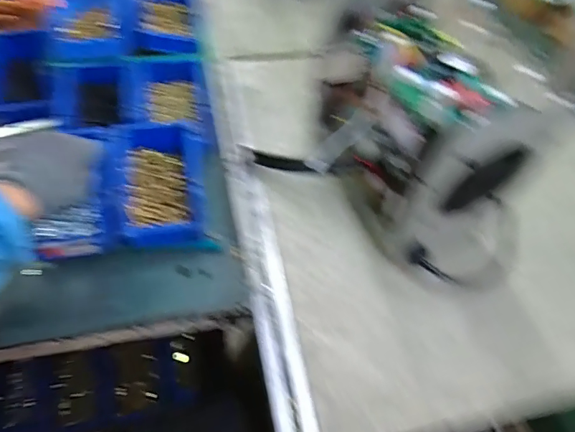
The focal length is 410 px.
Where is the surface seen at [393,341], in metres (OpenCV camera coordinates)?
(0.127, 0.150, 0.485)

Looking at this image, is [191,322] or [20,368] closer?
[191,322]

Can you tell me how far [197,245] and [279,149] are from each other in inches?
9.84

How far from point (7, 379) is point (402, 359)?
0.731 meters

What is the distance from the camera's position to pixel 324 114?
0.670 meters

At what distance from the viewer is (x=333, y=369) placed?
1.504 ft

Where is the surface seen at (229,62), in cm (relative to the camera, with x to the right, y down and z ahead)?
(-11.6, -30.9, 81.9)

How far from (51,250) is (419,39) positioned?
0.500m

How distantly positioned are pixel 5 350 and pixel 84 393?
1.264ft

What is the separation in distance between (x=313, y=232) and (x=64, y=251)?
316 millimetres

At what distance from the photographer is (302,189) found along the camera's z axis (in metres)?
0.606

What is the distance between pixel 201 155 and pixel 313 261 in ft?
0.741

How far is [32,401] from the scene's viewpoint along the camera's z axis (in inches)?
29.29

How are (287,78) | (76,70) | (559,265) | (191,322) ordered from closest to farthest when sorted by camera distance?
(191,322) < (559,265) < (76,70) < (287,78)

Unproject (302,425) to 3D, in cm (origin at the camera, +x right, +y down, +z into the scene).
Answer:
(1.5, 21.5, 41.7)

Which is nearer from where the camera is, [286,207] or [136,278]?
[136,278]

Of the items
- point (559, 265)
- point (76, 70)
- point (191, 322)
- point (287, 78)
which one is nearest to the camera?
point (191, 322)

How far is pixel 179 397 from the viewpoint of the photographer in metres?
0.766

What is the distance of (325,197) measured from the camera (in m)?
0.605

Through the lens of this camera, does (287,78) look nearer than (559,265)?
No

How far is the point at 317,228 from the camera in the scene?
1.913ft

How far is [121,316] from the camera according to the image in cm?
46.3

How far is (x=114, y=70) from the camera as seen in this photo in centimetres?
64.2
